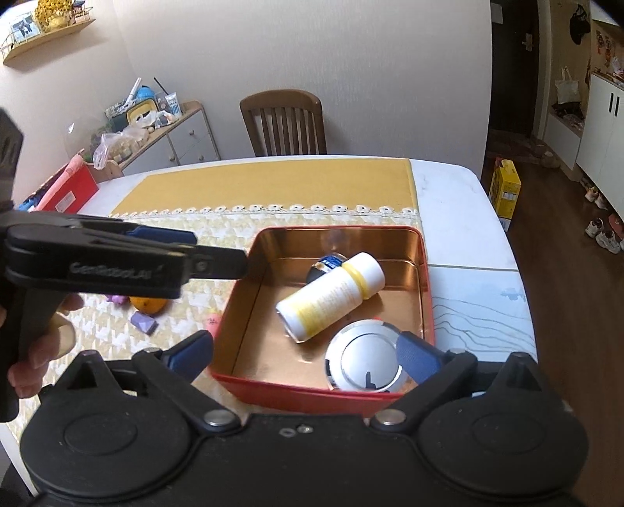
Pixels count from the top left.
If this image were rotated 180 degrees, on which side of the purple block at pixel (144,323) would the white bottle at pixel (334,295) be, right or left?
left
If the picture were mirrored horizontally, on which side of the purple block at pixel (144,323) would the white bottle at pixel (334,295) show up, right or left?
left
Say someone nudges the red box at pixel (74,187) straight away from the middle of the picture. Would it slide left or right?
left
